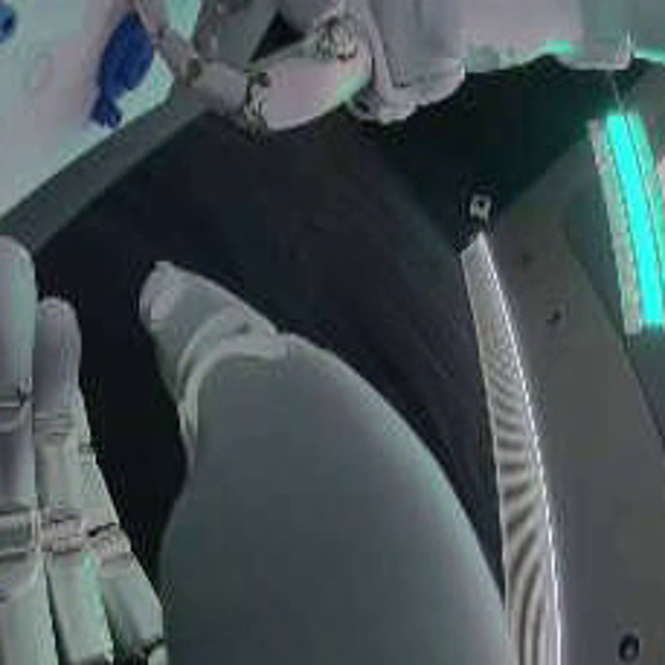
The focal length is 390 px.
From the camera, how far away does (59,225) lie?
13.84 inches

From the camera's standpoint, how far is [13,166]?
0.195 m

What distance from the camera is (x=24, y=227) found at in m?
0.267

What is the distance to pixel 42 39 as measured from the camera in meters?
0.157

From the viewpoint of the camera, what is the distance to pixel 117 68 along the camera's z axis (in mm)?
248

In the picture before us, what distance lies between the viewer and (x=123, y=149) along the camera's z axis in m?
0.434

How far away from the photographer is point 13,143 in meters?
0.183

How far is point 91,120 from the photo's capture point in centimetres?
27.2

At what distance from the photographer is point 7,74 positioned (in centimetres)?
14.4
